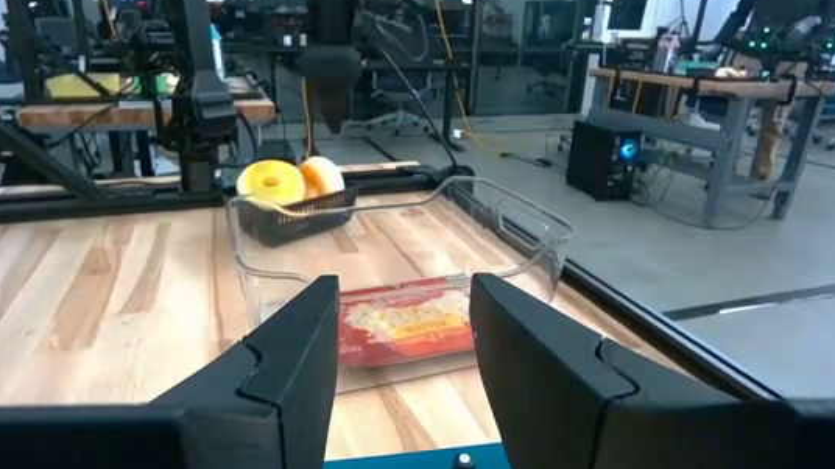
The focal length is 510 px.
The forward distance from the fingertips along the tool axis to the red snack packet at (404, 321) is 26 cm.
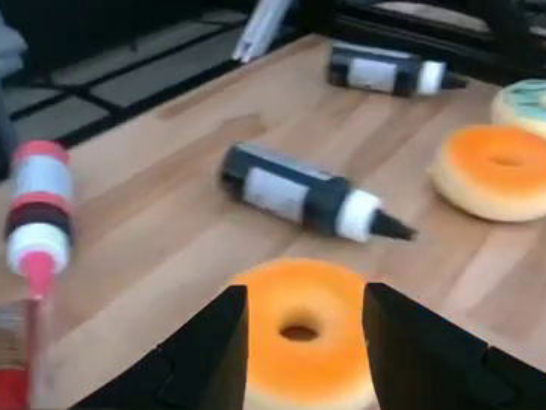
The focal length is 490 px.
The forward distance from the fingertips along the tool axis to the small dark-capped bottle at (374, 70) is 34 cm.
